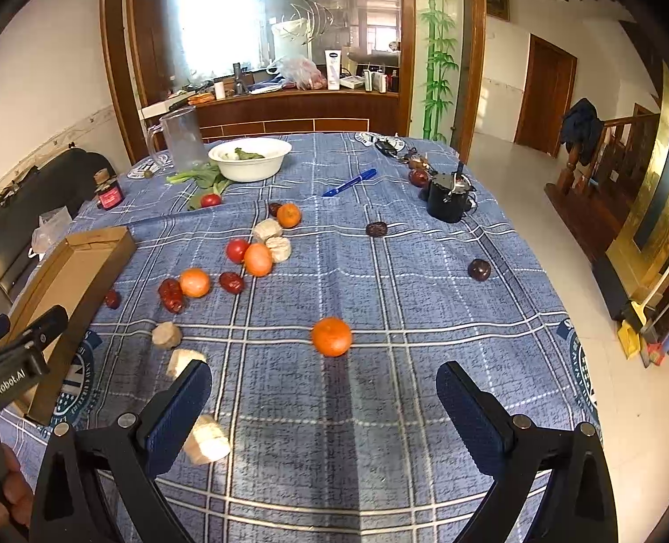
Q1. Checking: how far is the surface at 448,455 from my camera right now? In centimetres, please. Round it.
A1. That's 16 cm.

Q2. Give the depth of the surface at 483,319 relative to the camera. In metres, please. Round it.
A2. 0.24 m or so.

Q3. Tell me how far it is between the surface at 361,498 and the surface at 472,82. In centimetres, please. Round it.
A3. About 111 cm, straight-line.

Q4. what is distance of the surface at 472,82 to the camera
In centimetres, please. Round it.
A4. Approximately 70 cm.

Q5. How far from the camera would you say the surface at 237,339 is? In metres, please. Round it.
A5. It's roughly 0.24 m from the lens.

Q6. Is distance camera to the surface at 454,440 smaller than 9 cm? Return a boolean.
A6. False

